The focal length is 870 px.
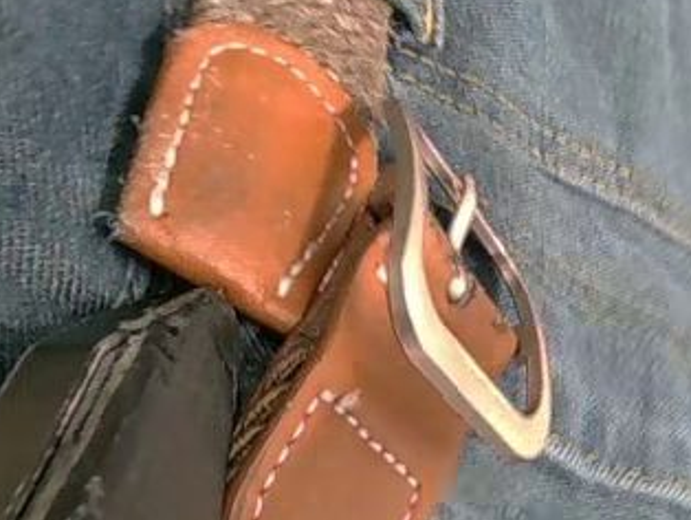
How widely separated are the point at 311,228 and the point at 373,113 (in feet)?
0.069

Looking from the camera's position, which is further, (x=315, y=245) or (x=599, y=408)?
(x=599, y=408)

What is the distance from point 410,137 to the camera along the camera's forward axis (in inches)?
4.50

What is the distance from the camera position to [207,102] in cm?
10.5

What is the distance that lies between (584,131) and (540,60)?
0.72 inches

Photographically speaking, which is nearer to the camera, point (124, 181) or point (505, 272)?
point (124, 181)

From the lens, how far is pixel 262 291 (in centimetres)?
10.4

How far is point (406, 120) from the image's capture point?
116 mm

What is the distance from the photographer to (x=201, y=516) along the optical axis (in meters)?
0.080

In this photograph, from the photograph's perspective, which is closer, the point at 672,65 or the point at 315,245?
the point at 315,245

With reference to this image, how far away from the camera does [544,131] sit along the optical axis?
0.553 ft

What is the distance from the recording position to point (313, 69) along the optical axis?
11.4 centimetres

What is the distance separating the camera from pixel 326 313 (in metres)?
0.104

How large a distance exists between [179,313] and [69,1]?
0.044 metres

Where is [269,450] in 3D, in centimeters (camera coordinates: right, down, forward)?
(-0.8, 2.1, 9.5)

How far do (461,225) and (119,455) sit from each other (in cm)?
6.9

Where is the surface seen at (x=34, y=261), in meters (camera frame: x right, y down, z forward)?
(-0.033, 0.000, 0.098)

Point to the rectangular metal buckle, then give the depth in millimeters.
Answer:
(472, 311), 115 millimeters
